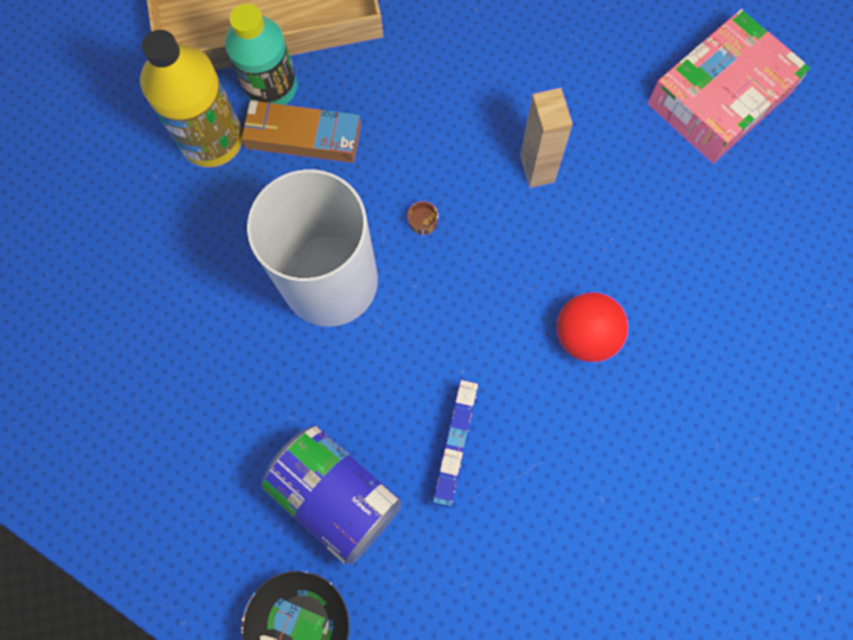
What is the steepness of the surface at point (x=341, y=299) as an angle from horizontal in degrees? Approximately 89°.
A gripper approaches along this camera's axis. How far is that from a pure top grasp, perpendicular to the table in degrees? Approximately 15°.
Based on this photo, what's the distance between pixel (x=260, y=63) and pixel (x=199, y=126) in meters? Approximately 0.087 m.
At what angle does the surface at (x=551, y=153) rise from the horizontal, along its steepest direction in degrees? Approximately 90°.
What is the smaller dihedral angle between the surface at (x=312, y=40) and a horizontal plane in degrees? Approximately 90°.
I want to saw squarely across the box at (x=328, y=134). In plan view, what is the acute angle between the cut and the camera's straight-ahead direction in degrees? Approximately 9°.
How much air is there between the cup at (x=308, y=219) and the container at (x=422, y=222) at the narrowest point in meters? Approximately 0.049 m.
